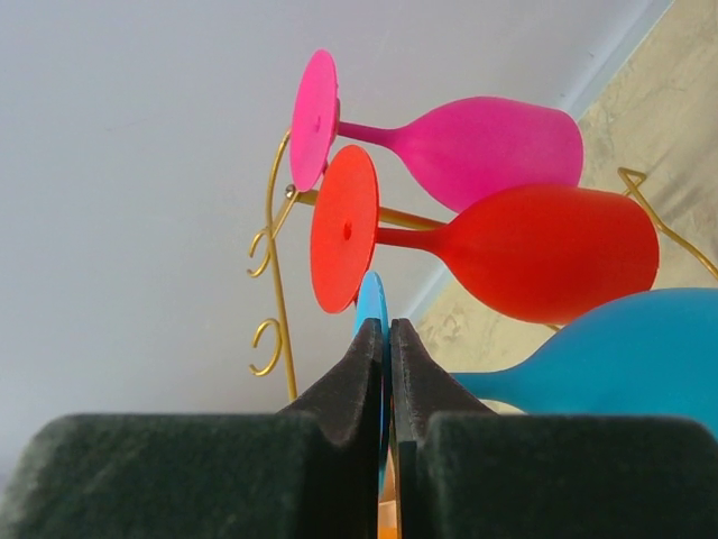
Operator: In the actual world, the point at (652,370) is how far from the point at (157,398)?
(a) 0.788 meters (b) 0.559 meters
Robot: a
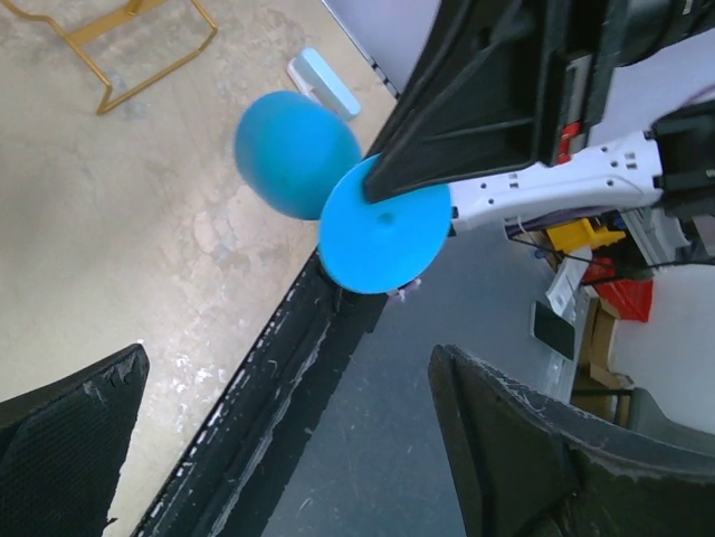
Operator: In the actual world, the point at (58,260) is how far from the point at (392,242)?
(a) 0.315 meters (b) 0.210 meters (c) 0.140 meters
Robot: a
